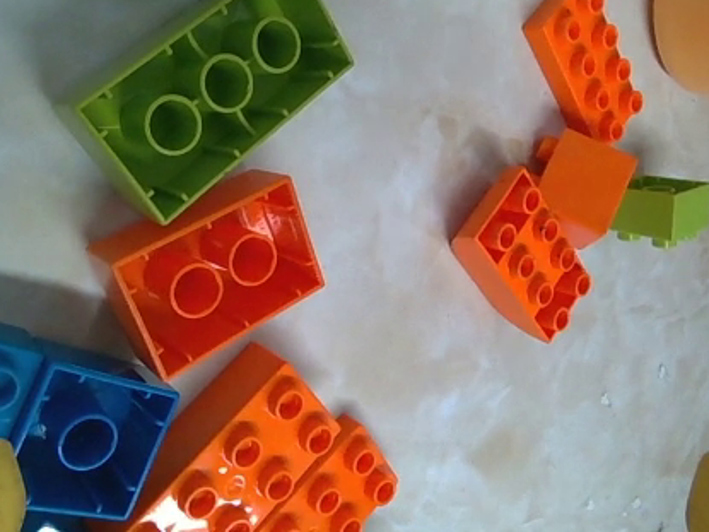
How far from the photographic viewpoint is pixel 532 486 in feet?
0.982

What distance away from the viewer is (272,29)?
0.158 metres

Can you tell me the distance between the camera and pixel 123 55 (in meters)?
0.153

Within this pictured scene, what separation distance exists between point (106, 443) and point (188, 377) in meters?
0.036

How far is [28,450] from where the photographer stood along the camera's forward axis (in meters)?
0.144

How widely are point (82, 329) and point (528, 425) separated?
0.194 metres

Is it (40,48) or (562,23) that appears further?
(562,23)

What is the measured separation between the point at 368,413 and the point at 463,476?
6.4 centimetres

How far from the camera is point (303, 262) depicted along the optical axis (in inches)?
6.80

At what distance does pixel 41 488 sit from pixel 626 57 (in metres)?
0.262

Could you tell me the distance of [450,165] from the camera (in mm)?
229

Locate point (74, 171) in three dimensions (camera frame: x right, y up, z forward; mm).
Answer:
(-65, 22, 155)

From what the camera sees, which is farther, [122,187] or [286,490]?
[286,490]

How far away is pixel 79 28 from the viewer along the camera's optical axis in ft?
0.488

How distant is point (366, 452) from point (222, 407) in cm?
5.5

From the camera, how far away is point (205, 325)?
161 millimetres

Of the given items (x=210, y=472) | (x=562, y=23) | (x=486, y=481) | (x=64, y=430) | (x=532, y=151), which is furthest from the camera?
(x=486, y=481)

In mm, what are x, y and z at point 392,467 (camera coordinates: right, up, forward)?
(13, -71, 242)

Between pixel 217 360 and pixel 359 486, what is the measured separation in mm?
67

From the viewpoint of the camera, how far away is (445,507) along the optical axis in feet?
0.868

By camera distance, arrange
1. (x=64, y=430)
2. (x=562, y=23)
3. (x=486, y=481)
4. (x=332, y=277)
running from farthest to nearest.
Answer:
1. (x=486, y=481)
2. (x=562, y=23)
3. (x=332, y=277)
4. (x=64, y=430)

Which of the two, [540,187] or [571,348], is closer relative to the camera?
[540,187]

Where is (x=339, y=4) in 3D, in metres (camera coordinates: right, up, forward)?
(-0.004, 0.075, 0.189)
